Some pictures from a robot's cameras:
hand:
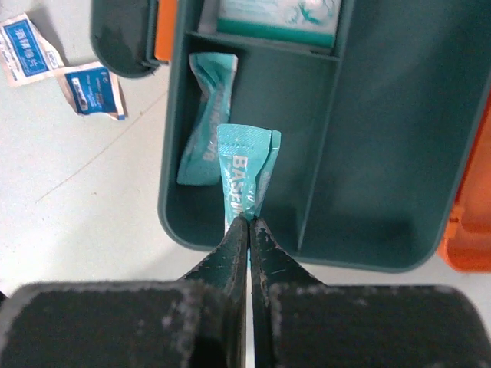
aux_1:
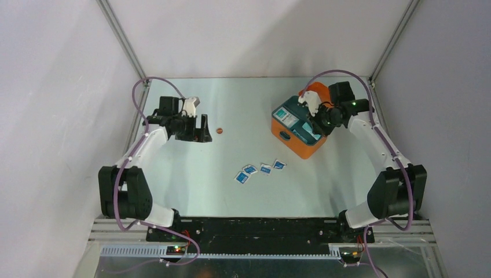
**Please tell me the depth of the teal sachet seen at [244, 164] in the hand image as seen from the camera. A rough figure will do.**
0.13 m

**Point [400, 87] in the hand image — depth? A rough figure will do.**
0.18 m

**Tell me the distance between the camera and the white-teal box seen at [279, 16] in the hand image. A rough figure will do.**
0.16 m

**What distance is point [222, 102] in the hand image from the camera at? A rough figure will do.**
0.18 m

